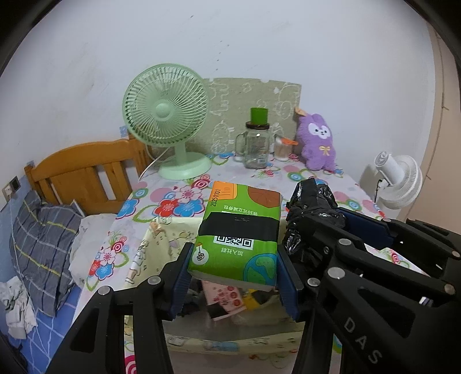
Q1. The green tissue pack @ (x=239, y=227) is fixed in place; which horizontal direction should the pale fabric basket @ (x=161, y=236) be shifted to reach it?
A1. right

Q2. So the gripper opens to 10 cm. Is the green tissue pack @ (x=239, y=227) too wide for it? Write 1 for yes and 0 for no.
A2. 0

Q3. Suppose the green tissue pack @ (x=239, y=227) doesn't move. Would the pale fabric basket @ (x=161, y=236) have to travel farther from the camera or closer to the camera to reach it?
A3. closer

